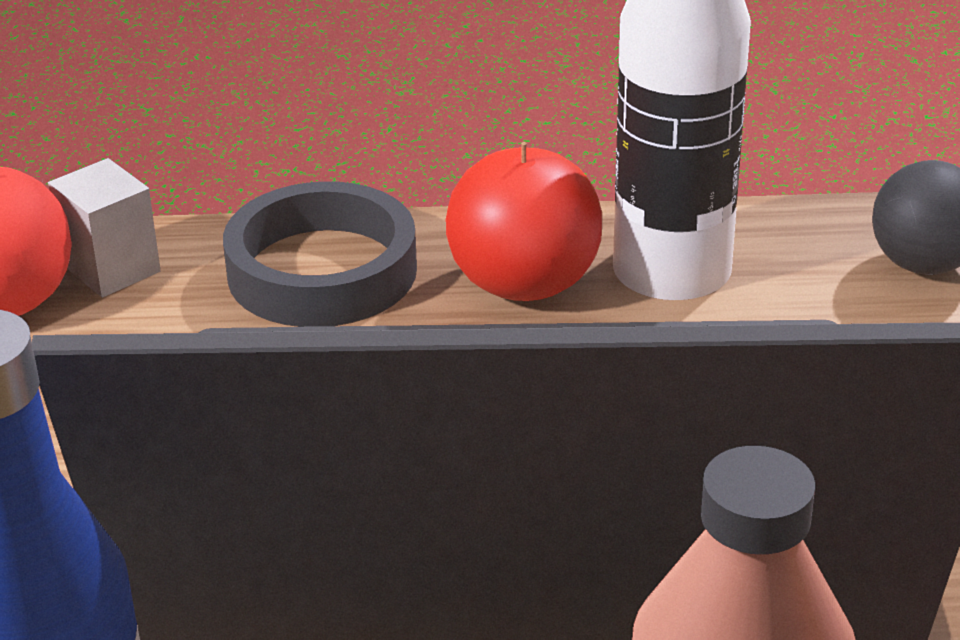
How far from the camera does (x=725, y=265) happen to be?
3.040 feet

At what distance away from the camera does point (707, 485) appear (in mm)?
506

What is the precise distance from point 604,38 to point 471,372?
7.080ft

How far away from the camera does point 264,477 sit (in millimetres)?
630

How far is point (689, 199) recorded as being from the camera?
88.9cm

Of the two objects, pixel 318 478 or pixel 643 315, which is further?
pixel 643 315

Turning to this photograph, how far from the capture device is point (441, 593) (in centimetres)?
68.9

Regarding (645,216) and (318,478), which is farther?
(645,216)

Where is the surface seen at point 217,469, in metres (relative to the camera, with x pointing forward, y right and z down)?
(0.626, -0.088, 0.050)

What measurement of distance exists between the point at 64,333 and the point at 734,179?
0.333 metres

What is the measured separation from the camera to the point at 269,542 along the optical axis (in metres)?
0.662

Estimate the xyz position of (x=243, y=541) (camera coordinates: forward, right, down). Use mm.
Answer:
(661, -84, 78)

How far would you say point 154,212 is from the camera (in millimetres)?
2337

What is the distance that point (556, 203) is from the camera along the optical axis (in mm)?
883

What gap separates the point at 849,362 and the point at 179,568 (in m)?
0.254

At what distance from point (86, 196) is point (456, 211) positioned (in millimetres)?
183
